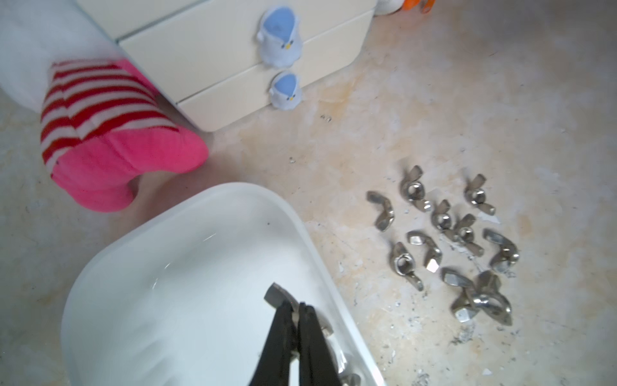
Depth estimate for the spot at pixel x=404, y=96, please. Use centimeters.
Its depth is about 21.9cm.
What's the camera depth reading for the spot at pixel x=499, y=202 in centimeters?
20.2cm or so.
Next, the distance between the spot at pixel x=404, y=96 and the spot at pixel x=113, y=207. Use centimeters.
Roughly 29.0cm.
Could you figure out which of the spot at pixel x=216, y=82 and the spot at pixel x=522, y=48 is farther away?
I think the spot at pixel x=522, y=48.
